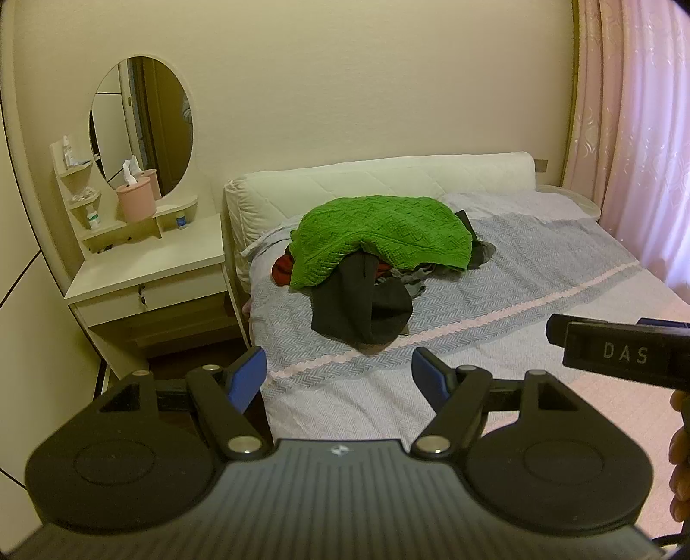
Q1. How far away does the spot at x=528, y=337 sit from the point where this was shot, in mm? Tell me briefly.
A1. Depth: 739 mm.

Q2. Is the distance from the camera to the spot at x=578, y=286 smaller than the distance from the camera to the spot at x=470, y=158? Reply YES or NO.
A2. YES.

Q3. From this vantage point, how far off is the spot at x=145, y=356, in mm? Answer in a sentence.
A3. It's roughly 1082 mm from the lens.

Q4. How far is the spot at x=437, y=56 from where the picture was taken, in mm? Tell me briefly.
A4. Somewhere near 928 mm.

Q5. Depth of the spot at x=394, y=279 from the viewer, in mm? Answer in a sentence.
A5. It's roughly 719 mm from the lens.

Q6. Could you estimate how far the spot at x=231, y=9 is from the camera, in mm? Tell me briefly.
A6. Roughly 633 mm.

